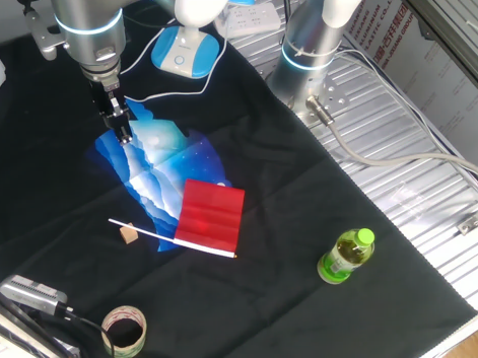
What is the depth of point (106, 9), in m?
0.66
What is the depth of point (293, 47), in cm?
105.5
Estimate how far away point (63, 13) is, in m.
0.66
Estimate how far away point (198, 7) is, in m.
0.63
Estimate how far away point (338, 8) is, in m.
0.92
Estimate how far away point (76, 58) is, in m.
0.74
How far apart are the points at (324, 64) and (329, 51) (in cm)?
4.6
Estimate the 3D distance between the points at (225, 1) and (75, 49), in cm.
24.0
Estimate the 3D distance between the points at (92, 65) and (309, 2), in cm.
48.0
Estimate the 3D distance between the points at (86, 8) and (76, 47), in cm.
8.4
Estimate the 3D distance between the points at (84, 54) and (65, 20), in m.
0.07
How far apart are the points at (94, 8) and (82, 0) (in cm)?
2.3
